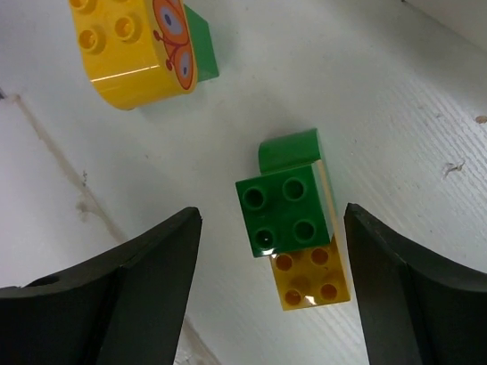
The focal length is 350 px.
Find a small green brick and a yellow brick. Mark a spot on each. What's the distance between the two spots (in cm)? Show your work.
Small green brick: pixel (285, 212), depth ≈ 13.5 cm
Yellow brick: pixel (125, 0), depth ≈ 13.2 cm
Difference in the image plane ≈ 10.1 cm
Depth difference = 13.5 - 13.2 = 0.3 cm
Total distance = √(difference in the image plane² + depth difference²) = √(10.1² + 0.3²) = 10.1 cm
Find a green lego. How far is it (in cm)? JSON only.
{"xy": [208, 71], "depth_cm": 18.1}
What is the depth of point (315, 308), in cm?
19.5
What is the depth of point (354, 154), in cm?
18.5
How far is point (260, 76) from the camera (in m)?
0.19
